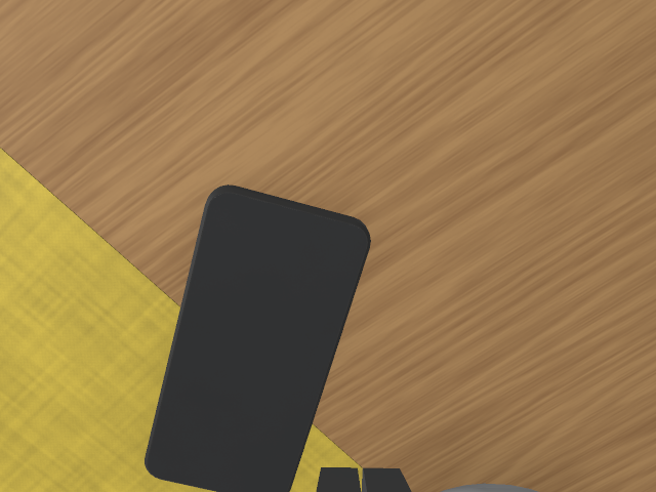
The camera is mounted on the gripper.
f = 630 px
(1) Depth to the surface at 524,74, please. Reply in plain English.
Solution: Looks like 10.3 inches.
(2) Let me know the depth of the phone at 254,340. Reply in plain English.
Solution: 11.1 inches.
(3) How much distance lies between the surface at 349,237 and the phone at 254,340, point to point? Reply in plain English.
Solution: They're about 2.5 inches apart.
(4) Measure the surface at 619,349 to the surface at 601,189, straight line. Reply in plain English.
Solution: It's about 3.1 inches.
